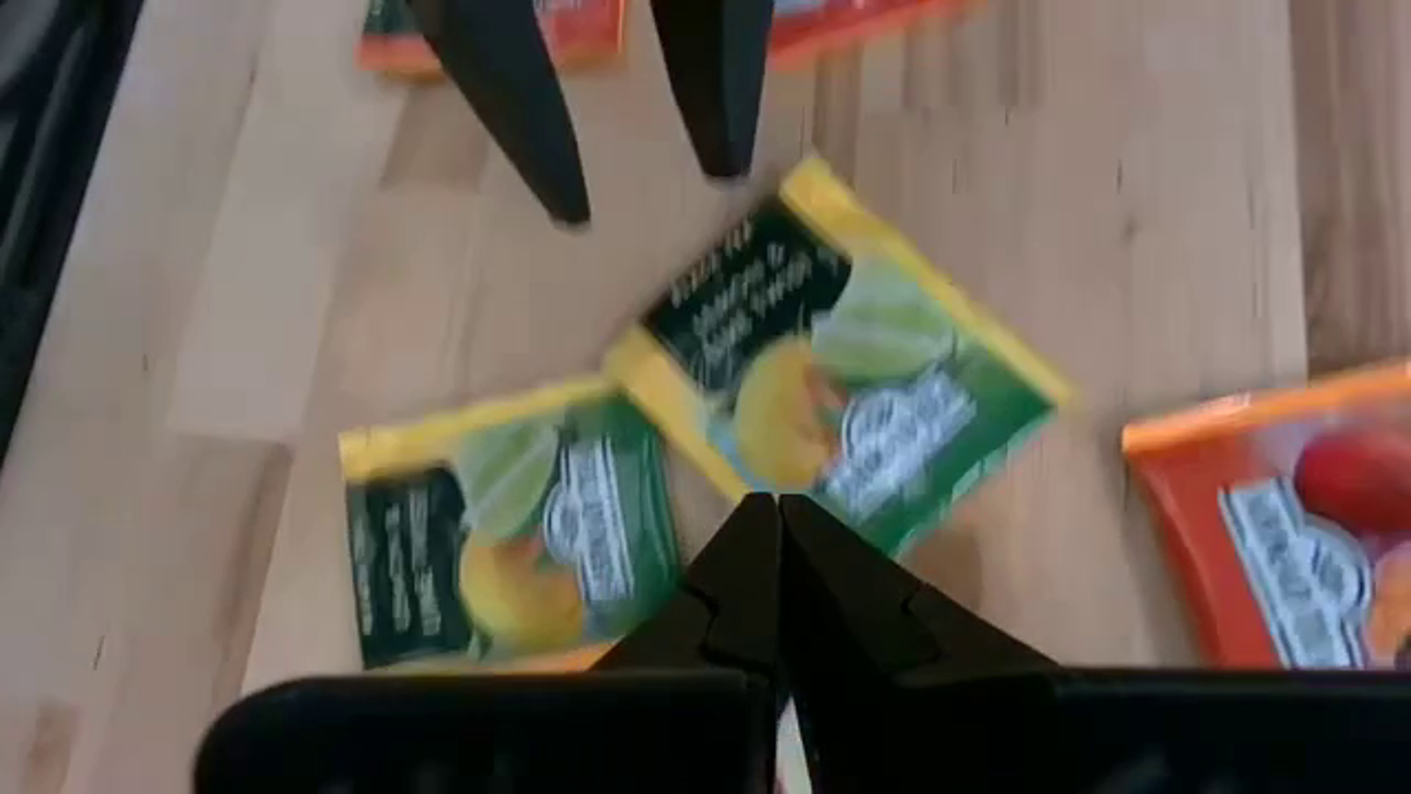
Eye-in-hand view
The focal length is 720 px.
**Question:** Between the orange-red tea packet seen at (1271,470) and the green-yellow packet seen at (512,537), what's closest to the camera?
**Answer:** The orange-red tea packet is nearer.

